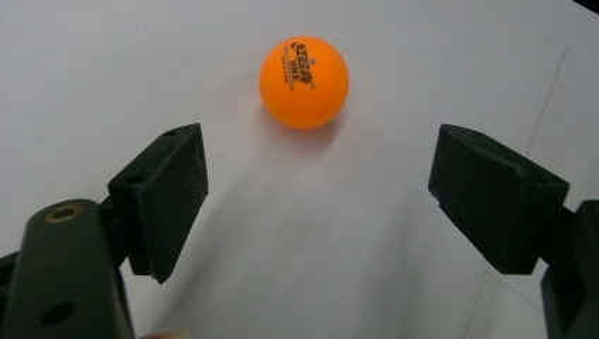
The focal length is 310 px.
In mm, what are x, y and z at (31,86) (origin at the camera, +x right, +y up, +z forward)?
(-121, 37, 137)

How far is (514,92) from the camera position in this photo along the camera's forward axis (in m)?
0.192

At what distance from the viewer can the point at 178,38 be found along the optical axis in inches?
6.40

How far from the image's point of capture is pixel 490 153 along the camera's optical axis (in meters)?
0.081

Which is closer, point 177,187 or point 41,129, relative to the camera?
point 177,187

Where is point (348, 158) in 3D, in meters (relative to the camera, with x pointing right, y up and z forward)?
(0.024, 0.005, 0.152)

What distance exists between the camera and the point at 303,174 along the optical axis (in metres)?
0.144

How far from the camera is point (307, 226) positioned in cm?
13.4

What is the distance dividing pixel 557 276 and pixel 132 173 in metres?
0.101

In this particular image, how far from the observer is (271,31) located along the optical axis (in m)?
0.176

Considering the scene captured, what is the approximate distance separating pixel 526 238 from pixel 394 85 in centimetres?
12.1

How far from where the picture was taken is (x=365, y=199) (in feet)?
0.473

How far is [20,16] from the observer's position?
0.496 feet

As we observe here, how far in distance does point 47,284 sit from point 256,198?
0.289 ft

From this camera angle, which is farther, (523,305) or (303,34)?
(303,34)

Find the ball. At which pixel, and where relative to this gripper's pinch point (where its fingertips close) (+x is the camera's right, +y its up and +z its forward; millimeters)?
[304,82], offset (-3, 29, 12)

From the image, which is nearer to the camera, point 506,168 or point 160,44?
point 506,168

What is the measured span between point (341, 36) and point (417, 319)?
0.514 feet
